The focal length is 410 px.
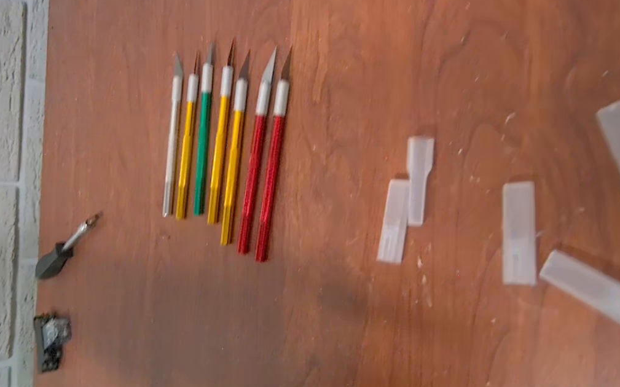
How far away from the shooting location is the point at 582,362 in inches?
6.40

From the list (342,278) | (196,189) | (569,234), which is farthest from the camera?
(196,189)

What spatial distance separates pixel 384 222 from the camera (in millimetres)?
215

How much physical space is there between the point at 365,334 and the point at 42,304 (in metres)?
0.541

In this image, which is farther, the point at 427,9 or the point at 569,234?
the point at 427,9

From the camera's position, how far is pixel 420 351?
206 millimetres

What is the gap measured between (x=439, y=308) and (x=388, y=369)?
1.72 inches

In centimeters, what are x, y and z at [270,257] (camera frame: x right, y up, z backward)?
(-2.8, -4.1, -28.1)

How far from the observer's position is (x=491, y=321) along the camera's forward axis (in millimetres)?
186

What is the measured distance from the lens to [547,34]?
18.1cm

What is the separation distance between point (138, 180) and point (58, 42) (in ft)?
1.024

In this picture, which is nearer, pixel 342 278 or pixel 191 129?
pixel 342 278

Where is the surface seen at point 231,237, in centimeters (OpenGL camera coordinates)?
(-5.9, -3.1, -30.6)

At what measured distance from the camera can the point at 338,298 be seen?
241 mm

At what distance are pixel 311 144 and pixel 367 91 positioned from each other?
0.047 m

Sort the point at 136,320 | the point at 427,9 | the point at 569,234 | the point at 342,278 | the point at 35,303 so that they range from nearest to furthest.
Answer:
the point at 569,234
the point at 427,9
the point at 342,278
the point at 136,320
the point at 35,303

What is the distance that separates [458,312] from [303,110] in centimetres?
14.7

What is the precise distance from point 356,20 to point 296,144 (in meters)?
0.078

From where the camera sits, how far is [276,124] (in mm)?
276

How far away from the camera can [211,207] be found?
31.7 cm

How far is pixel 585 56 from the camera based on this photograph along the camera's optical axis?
0.561ft

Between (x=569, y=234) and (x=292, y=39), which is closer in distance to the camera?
(x=569, y=234)

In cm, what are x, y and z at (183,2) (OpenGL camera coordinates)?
(-11.3, 15.6, -37.3)
